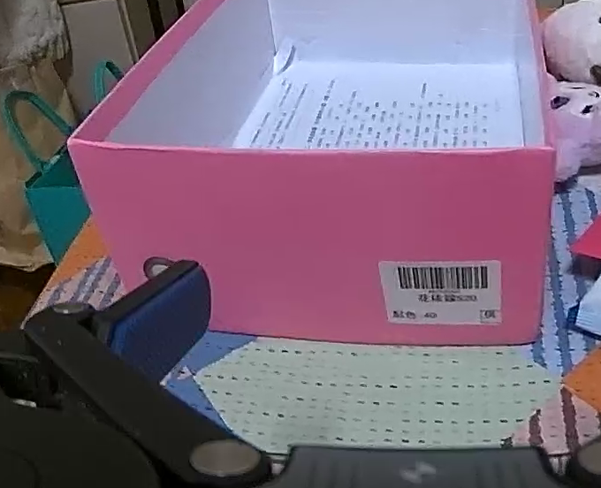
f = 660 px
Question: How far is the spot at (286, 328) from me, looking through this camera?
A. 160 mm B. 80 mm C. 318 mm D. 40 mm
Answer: C

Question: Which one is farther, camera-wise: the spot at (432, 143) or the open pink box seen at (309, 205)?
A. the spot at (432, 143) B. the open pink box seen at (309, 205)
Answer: A

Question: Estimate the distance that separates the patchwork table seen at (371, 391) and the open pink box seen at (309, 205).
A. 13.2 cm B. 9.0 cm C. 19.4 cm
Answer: B

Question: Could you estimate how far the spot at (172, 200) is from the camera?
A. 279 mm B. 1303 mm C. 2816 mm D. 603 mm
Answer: A

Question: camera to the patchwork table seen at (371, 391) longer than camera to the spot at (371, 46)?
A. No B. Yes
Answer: A

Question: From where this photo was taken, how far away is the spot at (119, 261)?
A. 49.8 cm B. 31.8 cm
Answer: B

